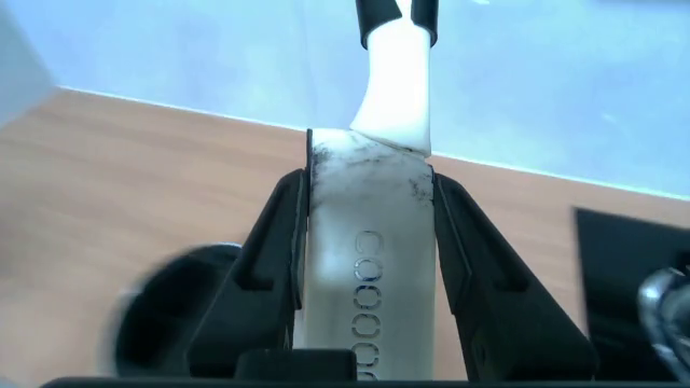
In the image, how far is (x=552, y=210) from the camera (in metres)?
0.623

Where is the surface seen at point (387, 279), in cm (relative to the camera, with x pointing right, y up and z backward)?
(1.5, -2.9, -12.0)

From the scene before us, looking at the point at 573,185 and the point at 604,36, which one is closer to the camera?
the point at 604,36

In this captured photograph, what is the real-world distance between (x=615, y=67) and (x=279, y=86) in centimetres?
57.0

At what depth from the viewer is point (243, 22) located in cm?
64.4

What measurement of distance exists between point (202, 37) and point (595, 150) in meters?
0.763

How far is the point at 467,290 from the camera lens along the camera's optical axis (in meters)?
0.091

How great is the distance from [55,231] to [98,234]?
3.67 inches

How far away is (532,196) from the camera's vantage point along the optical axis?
64.9 cm

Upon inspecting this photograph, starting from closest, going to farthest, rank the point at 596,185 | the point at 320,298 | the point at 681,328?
the point at 320,298 < the point at 681,328 < the point at 596,185

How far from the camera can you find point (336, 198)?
0.403ft

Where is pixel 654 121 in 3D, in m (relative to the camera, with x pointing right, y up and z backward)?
(0.484, 0.113, -0.538)

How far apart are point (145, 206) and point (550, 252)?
74.4 centimetres

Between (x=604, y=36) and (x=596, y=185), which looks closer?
(x=604, y=36)

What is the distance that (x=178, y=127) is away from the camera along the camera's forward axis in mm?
896

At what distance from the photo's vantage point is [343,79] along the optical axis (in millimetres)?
663

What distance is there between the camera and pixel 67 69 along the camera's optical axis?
92.4cm

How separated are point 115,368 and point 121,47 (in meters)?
0.778

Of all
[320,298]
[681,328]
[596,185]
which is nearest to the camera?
[320,298]

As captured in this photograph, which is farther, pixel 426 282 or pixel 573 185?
pixel 573 185

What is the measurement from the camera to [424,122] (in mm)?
135

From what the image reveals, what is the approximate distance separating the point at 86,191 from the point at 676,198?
114.8 centimetres

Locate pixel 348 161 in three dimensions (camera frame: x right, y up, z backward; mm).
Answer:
(2, 12, -126)
